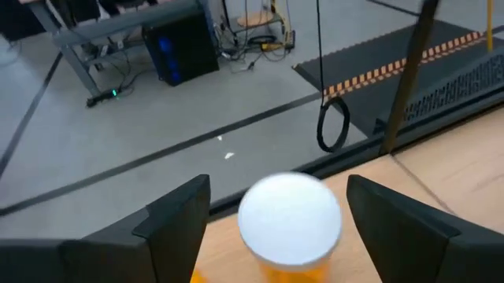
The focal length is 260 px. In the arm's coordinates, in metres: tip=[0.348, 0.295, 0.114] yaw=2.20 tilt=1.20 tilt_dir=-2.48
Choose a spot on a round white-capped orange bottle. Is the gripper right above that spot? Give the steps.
Round white-capped orange bottle: at (289, 224)
Spot straight below the gripper: (278, 198)
Offset right in the image ≈ 0.003 m
Offset up in the image ≈ -0.012 m
Image right, in the arm's axes = (cos(yaw), sin(yaw)) = (cos(2.20), sin(2.20)) = (-0.589, 0.808)
Image up, in the arm's axes = (-sin(yaw), cos(yaw)) = (-0.808, -0.589)
Move = offset right · image right + offset up · image up = 0.003 · (-0.589, 0.808) + (-0.012) · (-0.808, -0.589) = (0.008, 0.009) m
Target = tip + move = (0.348, 0.295) + (0.008, 0.009) = (0.356, 0.304) m
Distance to move = √(0.008² + 0.009²) = 0.012 m
Lined up (within 0.02 m)? 0.012 < 0.02, so yes
